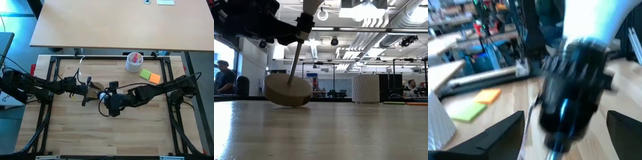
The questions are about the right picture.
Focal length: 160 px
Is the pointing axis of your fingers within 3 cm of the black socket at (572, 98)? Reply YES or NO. YES.
